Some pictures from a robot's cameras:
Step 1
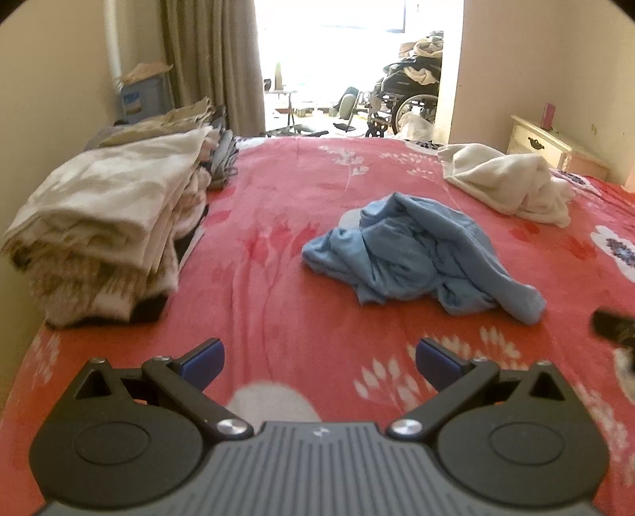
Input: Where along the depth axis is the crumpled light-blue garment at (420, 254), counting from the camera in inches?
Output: 12.7 inches.
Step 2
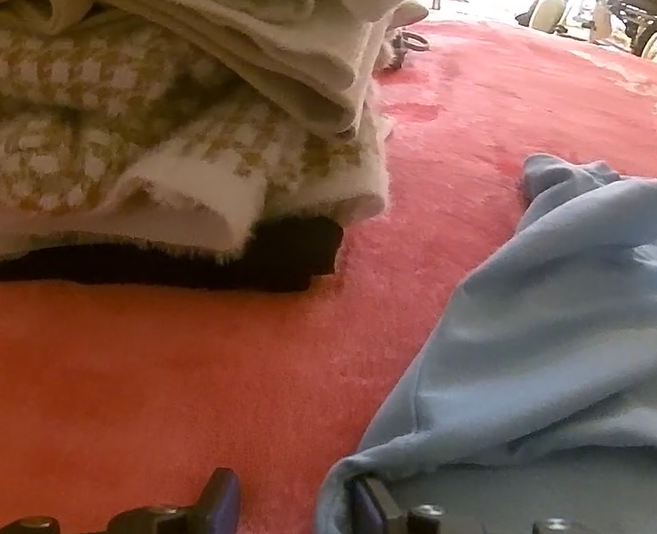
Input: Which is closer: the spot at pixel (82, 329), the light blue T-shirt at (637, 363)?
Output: The light blue T-shirt at (637, 363).
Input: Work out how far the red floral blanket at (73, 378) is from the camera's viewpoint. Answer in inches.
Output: 7.3 inches.
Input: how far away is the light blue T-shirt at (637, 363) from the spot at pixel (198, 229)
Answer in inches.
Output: 6.2 inches.
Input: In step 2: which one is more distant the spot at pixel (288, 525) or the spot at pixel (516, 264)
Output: The spot at pixel (516, 264).
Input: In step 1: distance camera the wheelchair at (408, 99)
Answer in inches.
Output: 67.2 inches.
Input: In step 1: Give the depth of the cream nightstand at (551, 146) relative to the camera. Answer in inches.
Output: 38.4 inches.
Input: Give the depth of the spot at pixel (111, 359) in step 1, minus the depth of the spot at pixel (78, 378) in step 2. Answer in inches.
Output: 3.2 inches.
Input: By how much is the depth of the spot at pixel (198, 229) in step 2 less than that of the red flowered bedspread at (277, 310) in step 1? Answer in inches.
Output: 5.1 inches.
